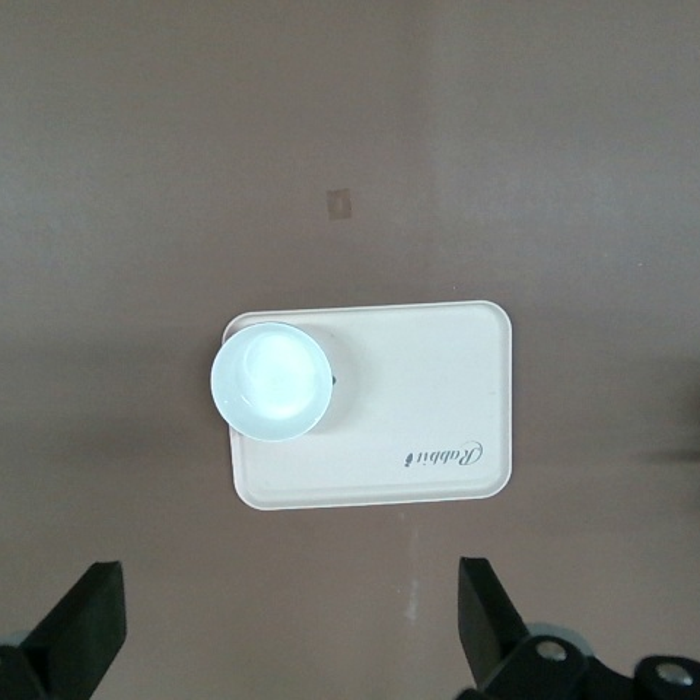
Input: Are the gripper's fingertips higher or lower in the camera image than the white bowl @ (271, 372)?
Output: In the camera image, the gripper's fingertips appear lower than the white bowl @ (271, 372).
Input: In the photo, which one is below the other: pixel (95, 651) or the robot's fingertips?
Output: In the photo, pixel (95, 651) is below the robot's fingertips.
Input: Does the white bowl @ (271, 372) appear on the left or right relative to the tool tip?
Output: My answer: left.
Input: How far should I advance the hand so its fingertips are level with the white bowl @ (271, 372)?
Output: 0.429 meters from the fingertips.
